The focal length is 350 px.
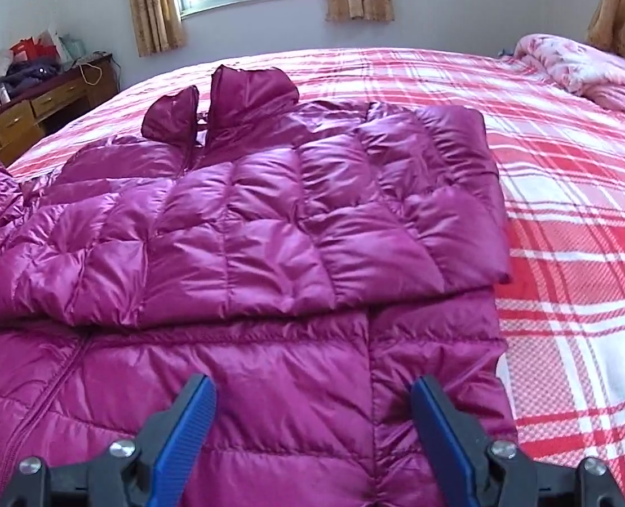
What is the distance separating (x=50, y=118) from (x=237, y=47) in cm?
123.8

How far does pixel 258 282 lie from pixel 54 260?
0.474 ft

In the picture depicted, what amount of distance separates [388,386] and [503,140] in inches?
12.40

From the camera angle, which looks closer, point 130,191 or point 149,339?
point 149,339

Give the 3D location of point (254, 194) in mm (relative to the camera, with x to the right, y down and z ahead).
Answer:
(-34, -35, 201)

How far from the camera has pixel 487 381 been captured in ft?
0.350

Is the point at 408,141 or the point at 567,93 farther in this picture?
the point at 567,93

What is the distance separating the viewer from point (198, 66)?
113.8 centimetres

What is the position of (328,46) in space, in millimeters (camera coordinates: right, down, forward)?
(94, -1219, 1767)

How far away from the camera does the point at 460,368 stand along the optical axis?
0.114 m

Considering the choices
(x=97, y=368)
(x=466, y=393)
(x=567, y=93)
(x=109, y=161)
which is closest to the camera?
(x=466, y=393)

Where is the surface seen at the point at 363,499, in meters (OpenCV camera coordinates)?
(0.016, 0.076, 0.087)

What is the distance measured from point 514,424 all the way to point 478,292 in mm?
59

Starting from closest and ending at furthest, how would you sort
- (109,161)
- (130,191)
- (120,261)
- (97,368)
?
(97,368) → (120,261) → (130,191) → (109,161)

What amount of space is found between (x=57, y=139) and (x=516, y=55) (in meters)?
1.405

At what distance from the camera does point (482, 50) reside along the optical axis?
1563 mm

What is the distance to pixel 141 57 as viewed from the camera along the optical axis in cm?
180.5

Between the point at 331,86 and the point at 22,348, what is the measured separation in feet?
1.737

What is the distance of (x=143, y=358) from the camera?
0.137 metres

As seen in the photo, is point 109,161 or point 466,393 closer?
point 466,393

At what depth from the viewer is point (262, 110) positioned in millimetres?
312

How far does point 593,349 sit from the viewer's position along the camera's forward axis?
0.122 metres

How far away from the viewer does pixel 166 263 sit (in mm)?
166
